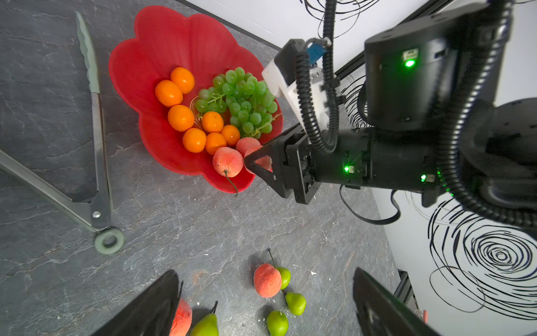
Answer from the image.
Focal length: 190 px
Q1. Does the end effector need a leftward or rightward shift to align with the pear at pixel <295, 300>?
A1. It's right for the pear at pixel <295, 300>.

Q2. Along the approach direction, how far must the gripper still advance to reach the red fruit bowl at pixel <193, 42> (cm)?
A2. Roughly 29 centimetres.

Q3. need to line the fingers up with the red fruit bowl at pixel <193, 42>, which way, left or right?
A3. Pretty sure it's left.

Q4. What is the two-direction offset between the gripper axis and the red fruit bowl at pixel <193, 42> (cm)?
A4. Move the gripper 11 centimetres left and 12 centimetres up.

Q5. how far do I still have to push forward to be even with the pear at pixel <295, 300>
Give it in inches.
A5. About 5 inches.

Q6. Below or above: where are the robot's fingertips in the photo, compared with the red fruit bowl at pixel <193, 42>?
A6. The robot's fingertips appear below the red fruit bowl at pixel <193, 42> in the photo.

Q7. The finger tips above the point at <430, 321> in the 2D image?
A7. Yes.

